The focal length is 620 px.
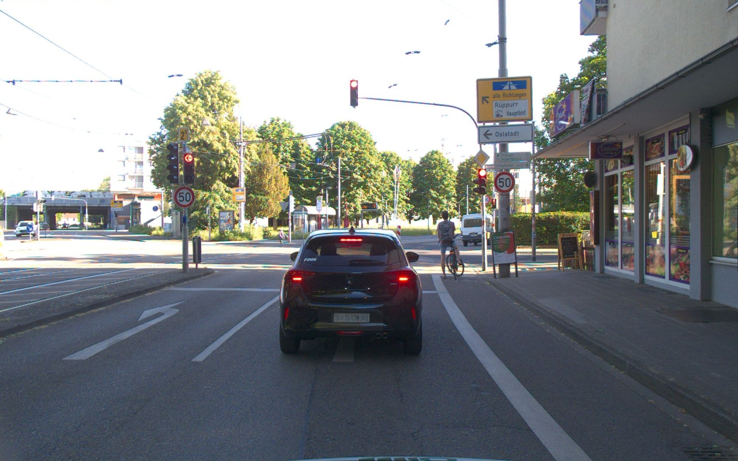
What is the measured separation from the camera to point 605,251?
16732 millimetres

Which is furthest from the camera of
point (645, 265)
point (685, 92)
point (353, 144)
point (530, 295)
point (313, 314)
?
point (353, 144)

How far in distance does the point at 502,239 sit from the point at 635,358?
1266 inches

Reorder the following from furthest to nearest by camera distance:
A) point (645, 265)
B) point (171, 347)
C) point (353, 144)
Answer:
point (353, 144)
point (645, 265)
point (171, 347)

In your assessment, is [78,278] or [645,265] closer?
[645,265]

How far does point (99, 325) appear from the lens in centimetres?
929

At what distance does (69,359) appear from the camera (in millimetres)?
6941

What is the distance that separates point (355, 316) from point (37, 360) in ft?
11.7

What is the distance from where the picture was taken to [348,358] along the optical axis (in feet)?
22.6

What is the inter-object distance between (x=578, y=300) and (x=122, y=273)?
13.3 meters

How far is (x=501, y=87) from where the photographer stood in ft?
57.4

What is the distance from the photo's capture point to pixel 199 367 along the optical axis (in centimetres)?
658

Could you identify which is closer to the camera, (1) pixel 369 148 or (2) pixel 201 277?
(2) pixel 201 277

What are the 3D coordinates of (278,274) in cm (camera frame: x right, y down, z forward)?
(-287, 135, 1834)

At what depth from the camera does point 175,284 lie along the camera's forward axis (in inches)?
581

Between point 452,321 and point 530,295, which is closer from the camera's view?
point 452,321

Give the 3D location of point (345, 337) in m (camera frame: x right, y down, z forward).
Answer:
(-0.33, 1.20, 7.01)

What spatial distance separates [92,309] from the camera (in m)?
10.5

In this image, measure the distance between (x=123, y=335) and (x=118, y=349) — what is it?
105cm

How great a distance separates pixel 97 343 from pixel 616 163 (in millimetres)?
12958

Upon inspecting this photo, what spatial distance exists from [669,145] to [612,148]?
1587mm

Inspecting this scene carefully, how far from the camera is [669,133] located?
12348 millimetres

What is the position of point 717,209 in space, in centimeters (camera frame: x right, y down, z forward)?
(585, -27, 1059)
